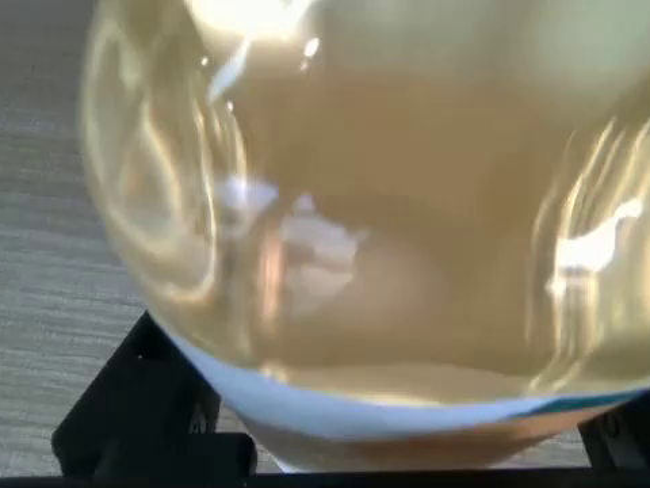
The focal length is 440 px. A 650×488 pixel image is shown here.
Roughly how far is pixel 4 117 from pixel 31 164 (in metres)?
0.033

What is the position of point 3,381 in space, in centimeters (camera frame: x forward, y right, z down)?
(15.7, -11.2, 4.8)

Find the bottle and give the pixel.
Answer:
(385, 202)

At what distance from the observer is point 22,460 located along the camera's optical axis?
146mm

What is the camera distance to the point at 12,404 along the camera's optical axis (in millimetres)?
154

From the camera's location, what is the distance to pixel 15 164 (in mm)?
199

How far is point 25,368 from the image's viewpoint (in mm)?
159

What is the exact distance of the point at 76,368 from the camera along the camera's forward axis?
16.0 cm

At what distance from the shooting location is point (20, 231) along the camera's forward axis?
18.3cm

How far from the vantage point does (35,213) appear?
18.8cm

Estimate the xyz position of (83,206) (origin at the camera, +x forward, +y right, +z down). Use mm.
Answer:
(189, -102, -16)

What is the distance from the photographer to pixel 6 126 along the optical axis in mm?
208
